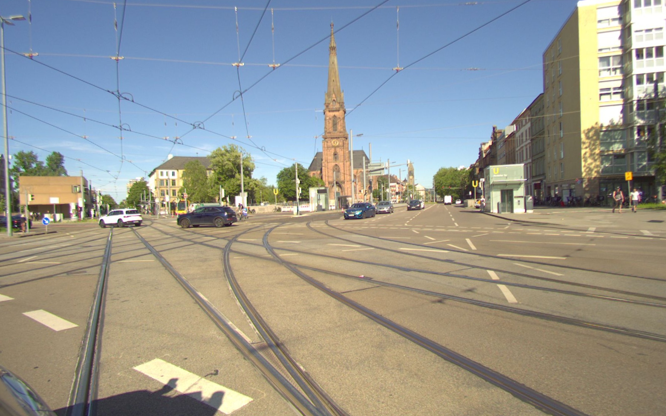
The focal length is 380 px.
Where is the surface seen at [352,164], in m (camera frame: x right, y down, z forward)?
(2.04, -4.59, 40.67)

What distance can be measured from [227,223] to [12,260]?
15405mm

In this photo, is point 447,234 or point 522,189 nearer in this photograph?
point 447,234

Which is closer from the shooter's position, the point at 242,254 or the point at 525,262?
the point at 525,262

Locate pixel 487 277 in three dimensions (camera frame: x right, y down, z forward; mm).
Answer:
(3134, 1360, 7692)

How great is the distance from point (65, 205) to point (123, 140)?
186 ft

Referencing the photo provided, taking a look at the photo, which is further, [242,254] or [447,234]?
[447,234]

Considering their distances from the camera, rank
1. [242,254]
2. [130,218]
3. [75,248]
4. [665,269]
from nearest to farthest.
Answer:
1. [665,269]
2. [242,254]
3. [75,248]
4. [130,218]

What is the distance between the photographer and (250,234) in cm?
2231

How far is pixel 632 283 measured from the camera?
21.9 feet

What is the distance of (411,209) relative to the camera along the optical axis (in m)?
51.8

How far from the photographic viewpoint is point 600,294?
20.1 ft

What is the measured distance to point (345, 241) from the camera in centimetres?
1604

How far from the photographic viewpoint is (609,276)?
7.48m

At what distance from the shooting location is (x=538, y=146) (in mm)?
62719

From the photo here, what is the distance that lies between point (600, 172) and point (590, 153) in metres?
2.43

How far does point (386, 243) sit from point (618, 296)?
9.32 metres

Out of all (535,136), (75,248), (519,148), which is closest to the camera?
(75,248)

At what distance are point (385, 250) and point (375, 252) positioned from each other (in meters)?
0.40

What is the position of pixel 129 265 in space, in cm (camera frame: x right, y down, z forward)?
(-597, 163, 1086)

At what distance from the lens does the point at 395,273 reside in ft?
27.4

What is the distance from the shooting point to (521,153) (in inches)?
2945

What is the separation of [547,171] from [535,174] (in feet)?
25.0
